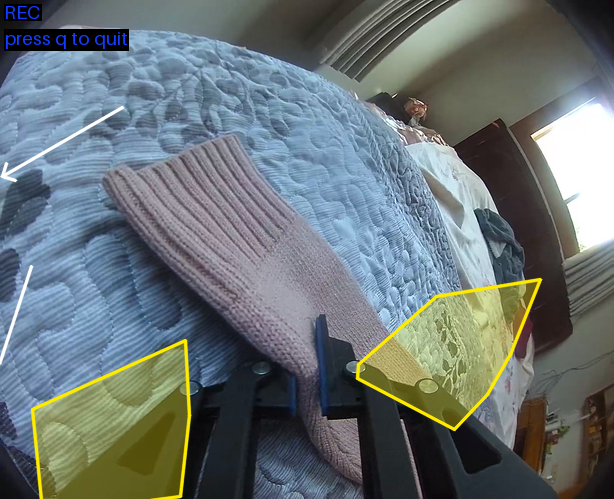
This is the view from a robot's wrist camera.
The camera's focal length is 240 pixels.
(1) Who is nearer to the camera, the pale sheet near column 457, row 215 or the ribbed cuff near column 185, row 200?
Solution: ribbed cuff
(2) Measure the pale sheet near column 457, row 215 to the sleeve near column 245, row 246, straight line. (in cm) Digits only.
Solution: 63.3
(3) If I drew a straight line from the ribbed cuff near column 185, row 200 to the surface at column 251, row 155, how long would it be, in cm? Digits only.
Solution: 6.9
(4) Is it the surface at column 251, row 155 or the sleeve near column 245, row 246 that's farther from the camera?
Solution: surface at column 251, row 155
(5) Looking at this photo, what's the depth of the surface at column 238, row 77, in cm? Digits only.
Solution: 13.9
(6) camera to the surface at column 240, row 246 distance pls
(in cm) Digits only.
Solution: 10.2
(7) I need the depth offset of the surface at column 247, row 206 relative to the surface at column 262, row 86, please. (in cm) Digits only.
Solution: -4.4
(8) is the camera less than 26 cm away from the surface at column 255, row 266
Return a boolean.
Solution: true
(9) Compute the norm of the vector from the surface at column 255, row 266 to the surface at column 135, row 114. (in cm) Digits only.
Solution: 10.4
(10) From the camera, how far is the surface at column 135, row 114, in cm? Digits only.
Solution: 7.9
